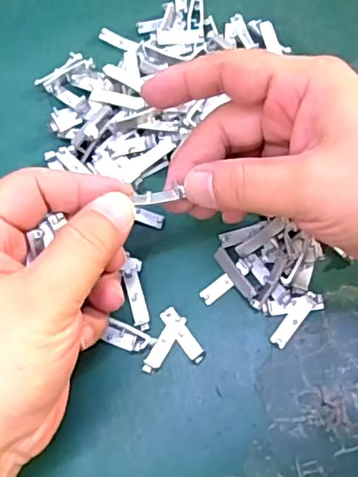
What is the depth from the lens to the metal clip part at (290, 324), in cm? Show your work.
Opposite edges: (312, 293), (273, 344)
Actual size across the line of sight: about 3.0 cm
Apparent size = sqrt((312 - 273)^2 + (344 - 293)^2) = 64 px
Focal length: about 580 px
Distance from the camera = focal length * actual size / apparent size = 580 * 3.0 / 64 = 27.2 cm
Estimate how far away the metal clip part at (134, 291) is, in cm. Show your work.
Opposite edges: (127, 253), (138, 328)
Actual size across the line of sight: about 3.6 cm
Apparent size = sqrt((138 - 127)^2 + (328 - 253)^2) = 76 px
Distance from the camera = focal length * actual size / apparent size = 580 * 3.6 / 76 = 27.5 cm
